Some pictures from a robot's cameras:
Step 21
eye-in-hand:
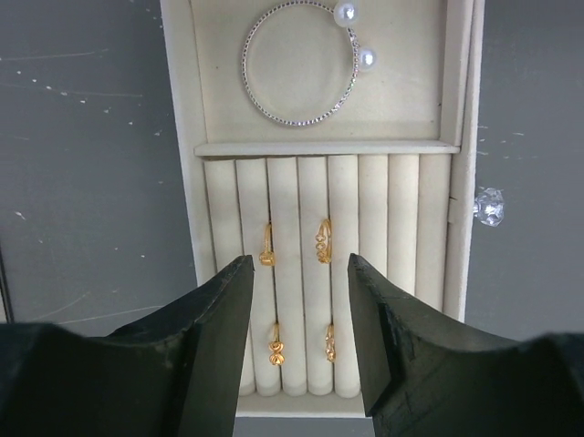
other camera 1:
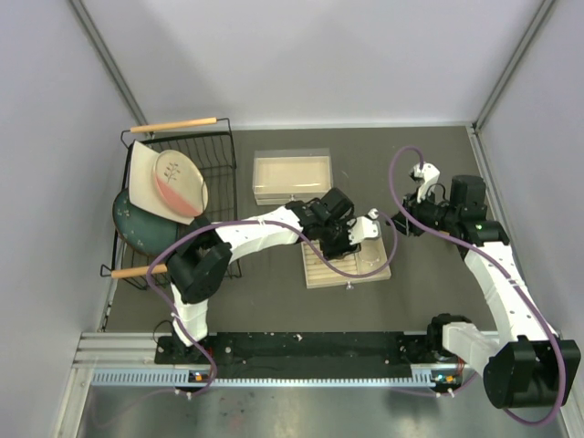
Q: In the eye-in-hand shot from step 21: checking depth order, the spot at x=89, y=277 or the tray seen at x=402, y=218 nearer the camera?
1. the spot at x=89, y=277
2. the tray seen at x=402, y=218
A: 2. the tray seen at x=402, y=218
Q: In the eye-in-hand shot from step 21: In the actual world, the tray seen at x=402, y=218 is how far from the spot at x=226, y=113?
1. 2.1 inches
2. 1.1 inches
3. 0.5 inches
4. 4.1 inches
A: 4. 4.1 inches
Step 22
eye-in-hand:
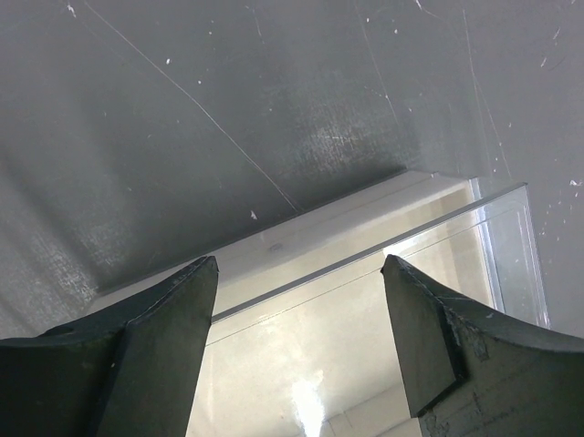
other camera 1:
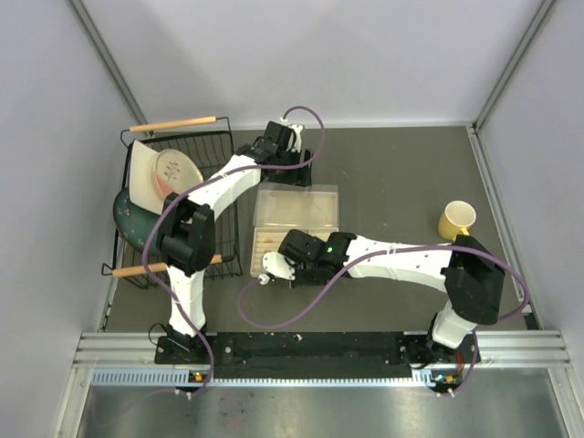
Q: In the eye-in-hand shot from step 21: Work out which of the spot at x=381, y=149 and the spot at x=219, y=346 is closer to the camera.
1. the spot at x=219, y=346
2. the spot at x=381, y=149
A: 1. the spot at x=219, y=346
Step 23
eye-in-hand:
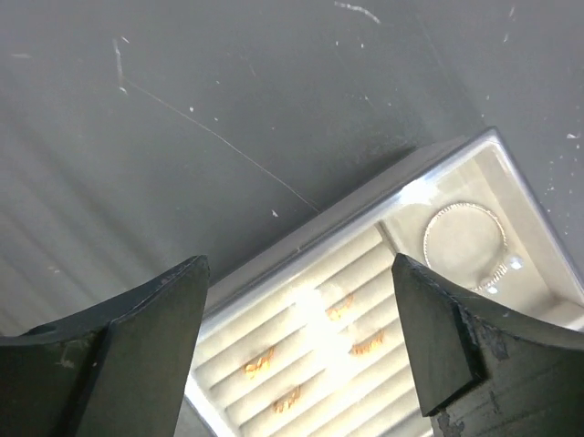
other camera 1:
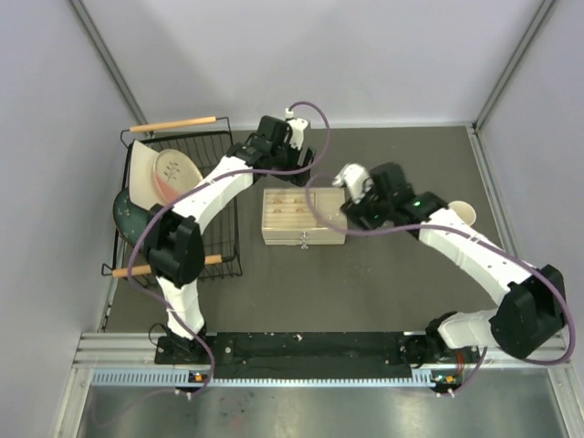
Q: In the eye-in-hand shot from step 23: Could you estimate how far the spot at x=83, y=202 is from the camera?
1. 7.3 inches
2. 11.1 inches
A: 2. 11.1 inches
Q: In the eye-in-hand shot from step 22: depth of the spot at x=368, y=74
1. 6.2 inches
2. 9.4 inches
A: 2. 9.4 inches
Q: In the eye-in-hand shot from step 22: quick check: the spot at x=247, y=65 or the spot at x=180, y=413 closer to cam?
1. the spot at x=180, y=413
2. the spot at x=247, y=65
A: 1. the spot at x=180, y=413
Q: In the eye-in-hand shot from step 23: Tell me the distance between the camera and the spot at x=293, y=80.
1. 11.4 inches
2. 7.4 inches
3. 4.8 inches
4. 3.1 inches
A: 1. 11.4 inches
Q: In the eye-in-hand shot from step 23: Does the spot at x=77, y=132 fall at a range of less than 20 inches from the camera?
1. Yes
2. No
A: 1. Yes
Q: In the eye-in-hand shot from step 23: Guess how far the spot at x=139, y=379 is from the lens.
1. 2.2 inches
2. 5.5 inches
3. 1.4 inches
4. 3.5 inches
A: 4. 3.5 inches
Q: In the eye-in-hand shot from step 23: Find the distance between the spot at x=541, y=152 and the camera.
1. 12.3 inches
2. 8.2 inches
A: 1. 12.3 inches
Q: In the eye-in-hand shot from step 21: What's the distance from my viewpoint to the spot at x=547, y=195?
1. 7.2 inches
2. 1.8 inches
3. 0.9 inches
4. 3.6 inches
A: 1. 7.2 inches
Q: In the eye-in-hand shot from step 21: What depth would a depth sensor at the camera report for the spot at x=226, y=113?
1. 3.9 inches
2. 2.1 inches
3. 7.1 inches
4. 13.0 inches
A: 3. 7.1 inches
